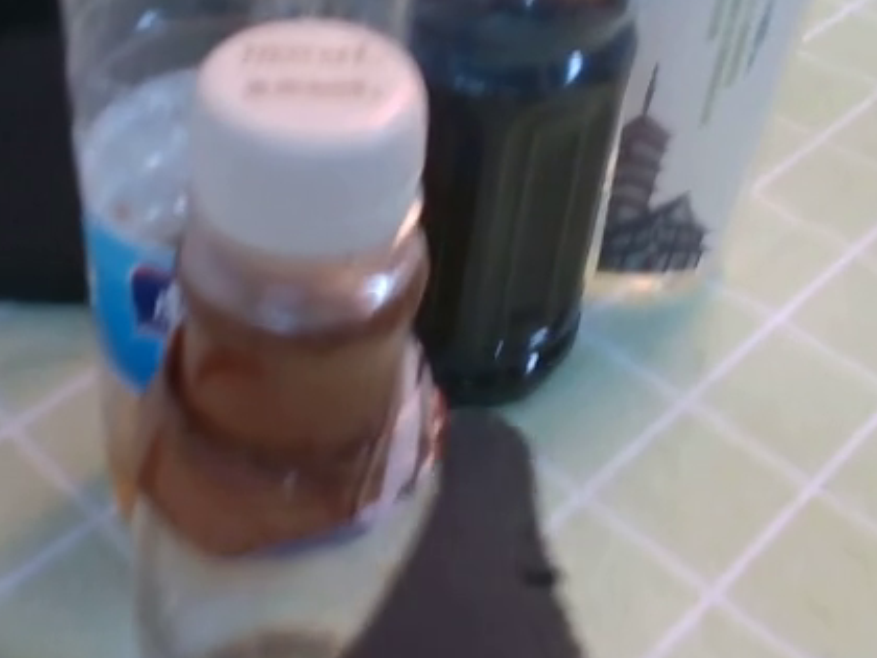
(1) The cap at pixel (305, 136) width? No need to be exact.
Solution: Approximately 3 centimeters.
